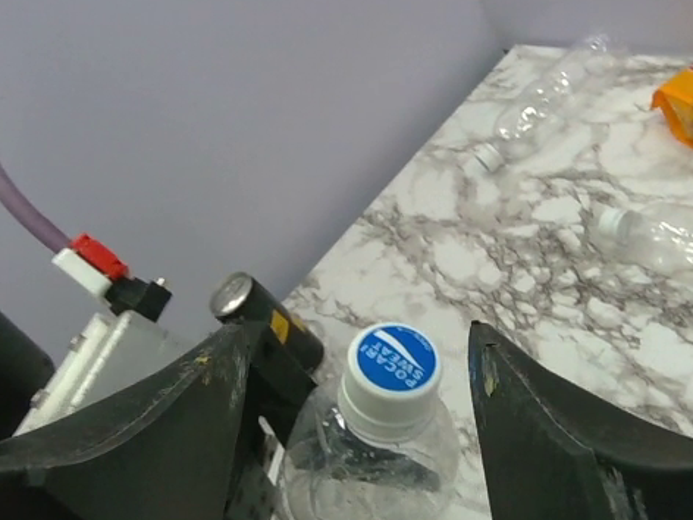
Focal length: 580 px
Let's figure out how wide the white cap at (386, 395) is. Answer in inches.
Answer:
1.0 inches
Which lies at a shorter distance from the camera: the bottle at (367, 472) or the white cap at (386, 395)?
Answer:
the white cap
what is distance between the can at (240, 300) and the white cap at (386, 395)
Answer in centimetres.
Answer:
43.7 centimetres
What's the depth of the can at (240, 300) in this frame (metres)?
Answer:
0.578 metres
